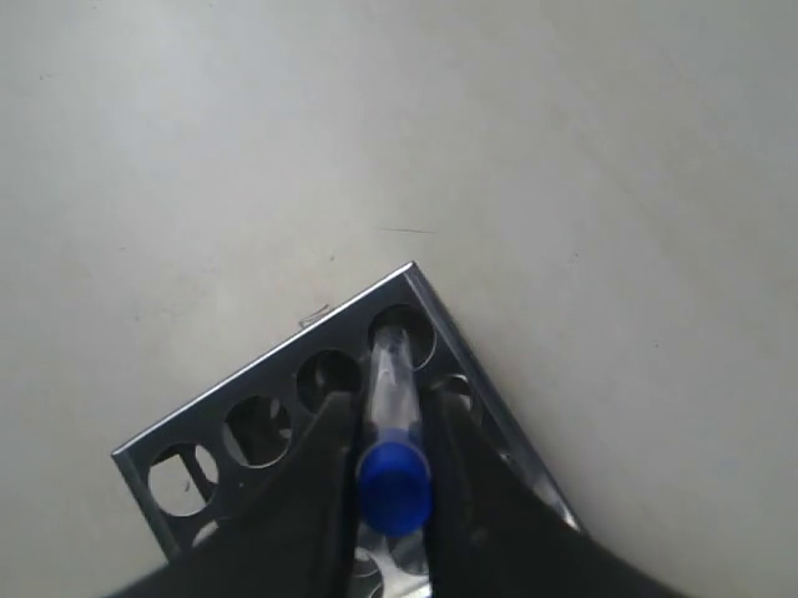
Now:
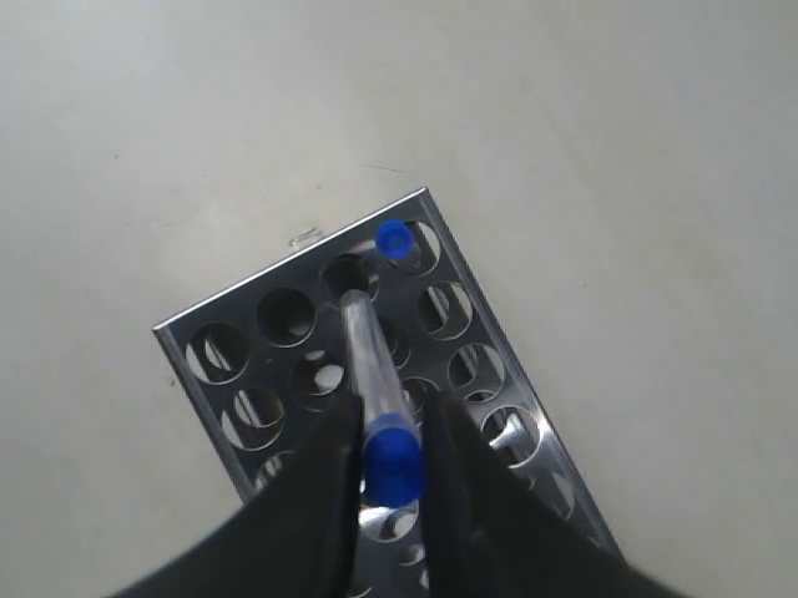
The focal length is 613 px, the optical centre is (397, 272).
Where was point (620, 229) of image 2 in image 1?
[695, 273]
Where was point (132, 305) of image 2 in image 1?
[144, 404]
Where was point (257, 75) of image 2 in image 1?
[259, 145]
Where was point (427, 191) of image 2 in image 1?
[414, 266]
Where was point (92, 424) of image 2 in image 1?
[110, 534]
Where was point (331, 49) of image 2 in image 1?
[335, 107]
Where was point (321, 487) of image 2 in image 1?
on the gripper
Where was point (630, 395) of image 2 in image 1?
[730, 479]
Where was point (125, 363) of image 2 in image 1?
hidden
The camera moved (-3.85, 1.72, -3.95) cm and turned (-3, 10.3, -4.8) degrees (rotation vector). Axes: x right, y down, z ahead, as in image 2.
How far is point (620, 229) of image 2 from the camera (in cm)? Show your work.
Match in image 1: (695, 273)
Lens distortion: small
Corrected for the turn = (695, 273) rotated by (3, -10.3, 4.8) degrees = (569, 261)
Disparity in x = 569 − 620 = -51 px
Pixels from centre = 569 − 397 = 172 px
Depth = (focal length × move right − pixels from centre × move ahead) / disparity = (613 × (-3.85) − 172 × (-3.95)) / (-51) = (-2360.05 − (-679.4)) / (-51) = -1680.65 / (-51) = 33.0 cm
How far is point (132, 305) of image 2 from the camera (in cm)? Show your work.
Match in image 1: (144, 404)
Lens distortion: small
Corrected for the turn = (144, 404) rotated by (3, -10.3, 4.8) degrees = (-4, 354)
Disparity in x = -4 − 132 = -136 px
Pixels from centre = -4 − 397 = -401 px
Depth = (focal length × move right − pixels from centre × move ahead) / disparity = (613 × (-3.85) − (-401) × (-3.95)) / (-136) = (-2360.05 − 1583.95) / (-136) = -3944 / (-136) = 29.0 cm
